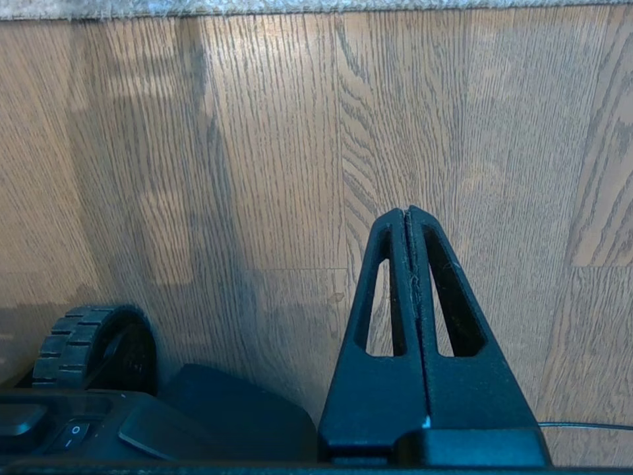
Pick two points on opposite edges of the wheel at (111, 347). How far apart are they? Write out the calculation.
True span ≈ 12.3 cm
Edge pixels: (42, 344), (154, 350)
Span in the image = √((154 - 42)² + (350 - 344)²) = 112 px
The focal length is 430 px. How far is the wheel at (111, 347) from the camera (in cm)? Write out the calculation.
Distance from the camera = focal length × true span / span in the image = 430 × 12.3 / 112 = 47.2 cm
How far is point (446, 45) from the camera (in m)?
0.393
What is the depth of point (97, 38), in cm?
40.2
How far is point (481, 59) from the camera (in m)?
0.397
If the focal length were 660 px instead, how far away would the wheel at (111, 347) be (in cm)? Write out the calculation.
Distance from the camera = focal length × true span / span in the image = 660 × 12.3 / 112 = 72.5 cm
